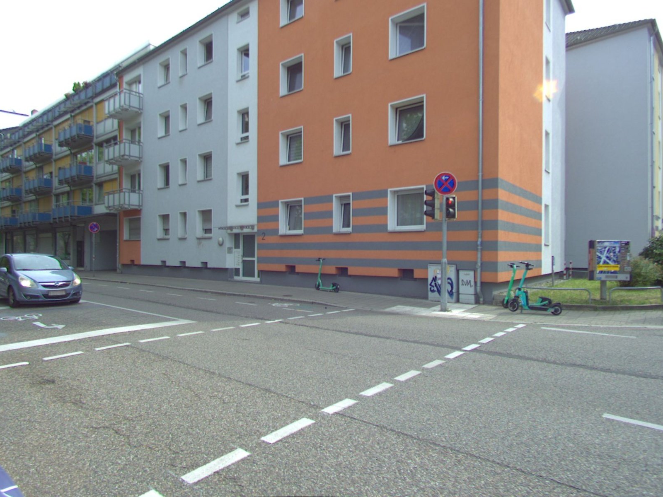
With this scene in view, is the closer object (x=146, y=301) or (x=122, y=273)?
(x=146, y=301)

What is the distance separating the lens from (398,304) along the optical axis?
12339mm

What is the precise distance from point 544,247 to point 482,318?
7762 mm

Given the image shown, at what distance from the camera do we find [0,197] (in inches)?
1535

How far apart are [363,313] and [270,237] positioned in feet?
23.7

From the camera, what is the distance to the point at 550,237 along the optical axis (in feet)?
55.7

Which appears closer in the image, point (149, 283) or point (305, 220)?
point (305, 220)

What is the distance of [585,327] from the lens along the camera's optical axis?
348 inches

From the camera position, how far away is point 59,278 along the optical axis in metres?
10.9

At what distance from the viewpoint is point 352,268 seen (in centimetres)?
1446

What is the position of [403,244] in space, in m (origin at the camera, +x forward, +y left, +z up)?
(13.29, -2.27, 0.14)

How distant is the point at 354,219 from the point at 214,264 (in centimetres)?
812

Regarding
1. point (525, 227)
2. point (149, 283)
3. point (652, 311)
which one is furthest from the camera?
point (149, 283)

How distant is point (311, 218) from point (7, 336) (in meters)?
10.3

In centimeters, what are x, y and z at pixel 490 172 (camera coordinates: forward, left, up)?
(1173, -437, 204)

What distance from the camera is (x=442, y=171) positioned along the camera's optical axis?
12559 mm

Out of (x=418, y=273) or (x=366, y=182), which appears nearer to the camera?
(x=418, y=273)

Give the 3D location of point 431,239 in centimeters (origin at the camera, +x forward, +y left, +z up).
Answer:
(1275, -301, 26)

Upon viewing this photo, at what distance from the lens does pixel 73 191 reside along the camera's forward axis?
29899 millimetres

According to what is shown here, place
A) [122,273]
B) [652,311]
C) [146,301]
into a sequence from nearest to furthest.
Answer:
1. [652,311]
2. [146,301]
3. [122,273]

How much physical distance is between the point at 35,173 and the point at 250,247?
29.9 metres

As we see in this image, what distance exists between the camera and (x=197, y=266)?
1999cm

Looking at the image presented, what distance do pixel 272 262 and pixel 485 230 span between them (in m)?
8.42
